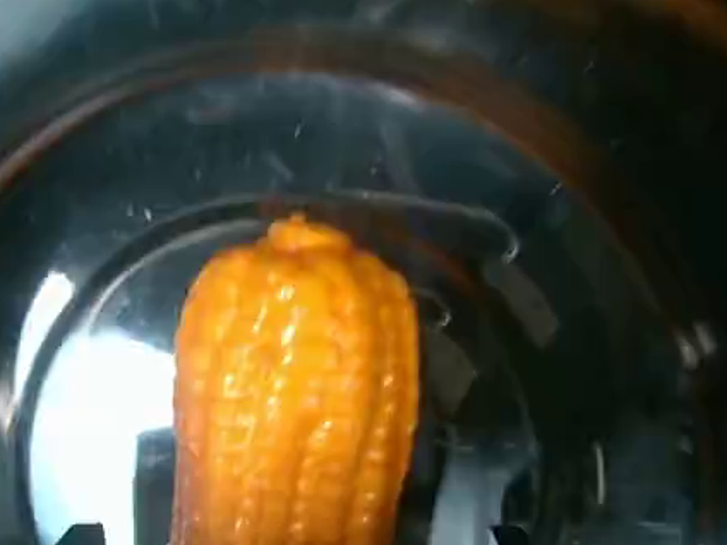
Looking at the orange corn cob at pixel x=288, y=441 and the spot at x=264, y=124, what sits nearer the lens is the orange corn cob at pixel x=288, y=441.
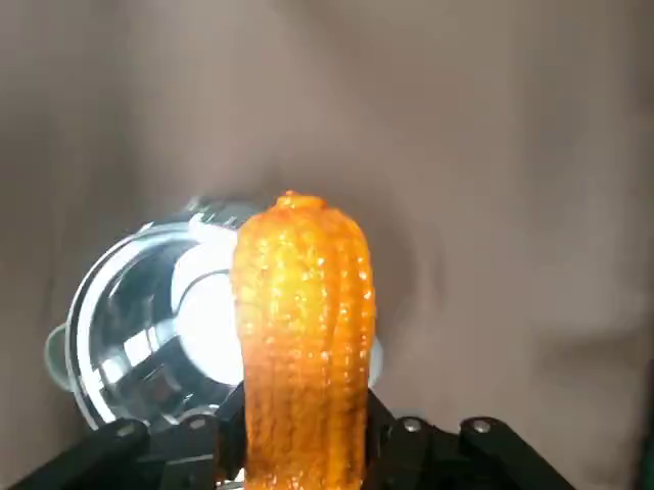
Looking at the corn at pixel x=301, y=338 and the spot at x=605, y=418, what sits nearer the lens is the corn at pixel x=301, y=338.
